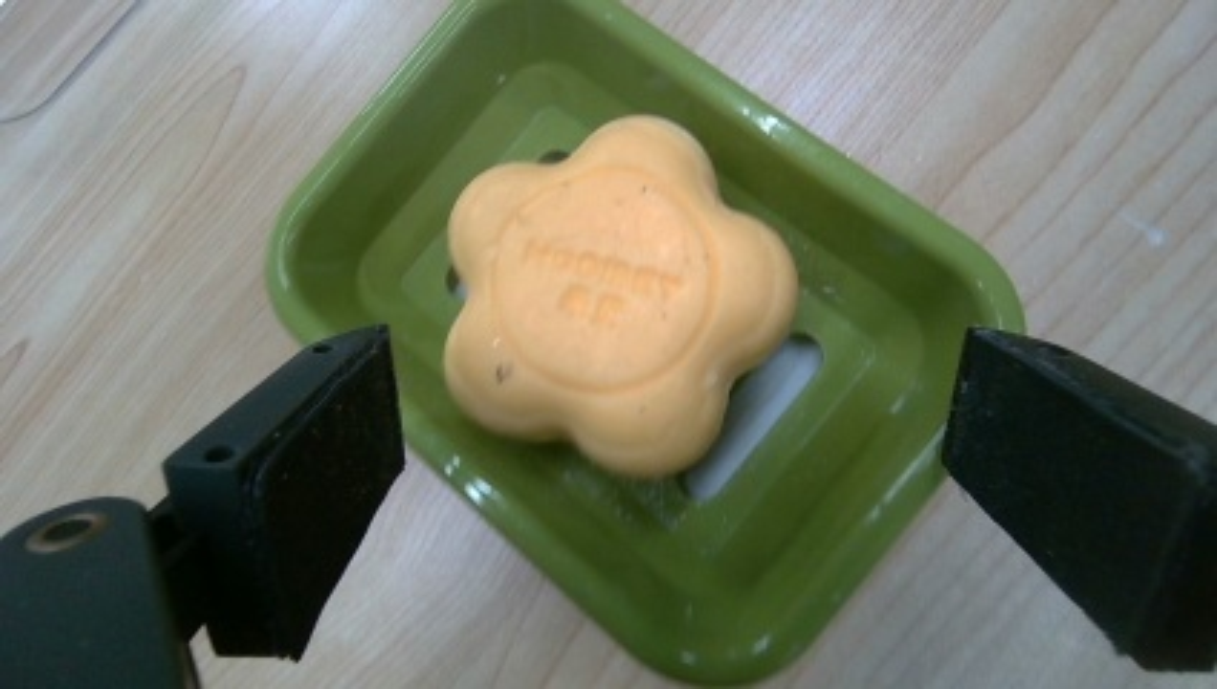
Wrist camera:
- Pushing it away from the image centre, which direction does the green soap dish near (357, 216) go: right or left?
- left
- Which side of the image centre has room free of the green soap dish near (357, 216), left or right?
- right
